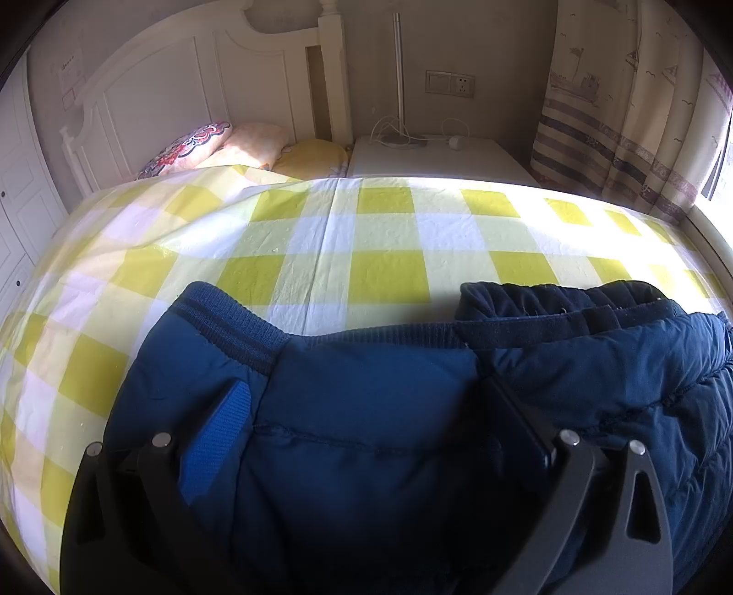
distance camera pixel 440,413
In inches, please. 4.1 in
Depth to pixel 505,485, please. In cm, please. 8.3 cm
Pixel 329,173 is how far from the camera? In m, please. 0.689 m
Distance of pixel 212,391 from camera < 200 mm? Yes
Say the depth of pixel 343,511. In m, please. 0.086 m
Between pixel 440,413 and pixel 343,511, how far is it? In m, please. 0.056 m
